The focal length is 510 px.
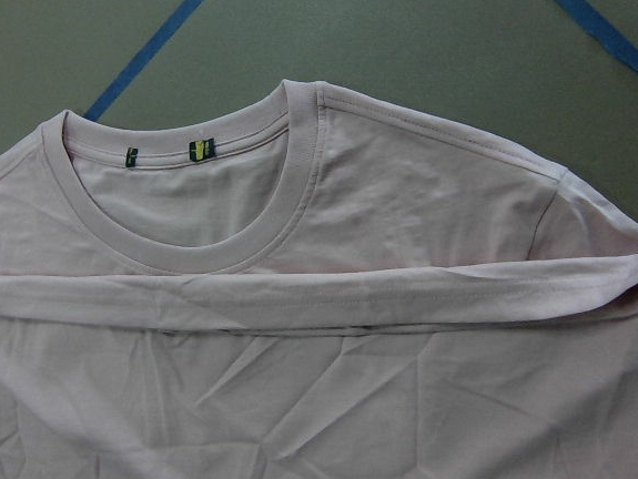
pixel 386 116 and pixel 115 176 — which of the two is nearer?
pixel 386 116

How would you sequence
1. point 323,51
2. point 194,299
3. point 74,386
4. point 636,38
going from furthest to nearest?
point 74,386
point 194,299
point 323,51
point 636,38

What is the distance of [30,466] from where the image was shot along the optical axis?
344 millimetres

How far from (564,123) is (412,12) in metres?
0.097

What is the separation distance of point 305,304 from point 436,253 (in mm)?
78

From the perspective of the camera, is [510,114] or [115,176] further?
[115,176]

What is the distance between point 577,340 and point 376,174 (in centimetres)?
12.9

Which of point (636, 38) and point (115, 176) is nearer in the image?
point (636, 38)

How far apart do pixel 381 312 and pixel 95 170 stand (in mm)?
203

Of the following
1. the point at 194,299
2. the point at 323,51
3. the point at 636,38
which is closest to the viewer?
the point at 636,38

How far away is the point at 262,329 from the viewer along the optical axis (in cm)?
29.8

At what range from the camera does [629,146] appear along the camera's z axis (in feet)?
0.802

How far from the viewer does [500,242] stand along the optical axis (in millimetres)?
261

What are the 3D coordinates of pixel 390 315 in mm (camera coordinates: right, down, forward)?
(38, 41, 276)

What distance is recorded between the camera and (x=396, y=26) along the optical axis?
27.4 cm

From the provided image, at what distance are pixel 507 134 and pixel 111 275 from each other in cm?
24.8

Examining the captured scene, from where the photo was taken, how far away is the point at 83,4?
1.084ft

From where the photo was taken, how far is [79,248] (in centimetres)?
33.2

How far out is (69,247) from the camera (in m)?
0.335

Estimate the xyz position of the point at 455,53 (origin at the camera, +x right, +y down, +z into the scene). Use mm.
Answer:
(71, -97, 266)

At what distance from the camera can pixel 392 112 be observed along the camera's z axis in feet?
0.901

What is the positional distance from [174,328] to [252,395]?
0.063 m

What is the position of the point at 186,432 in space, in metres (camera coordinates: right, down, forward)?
(-0.080, 0.117, 0.312)
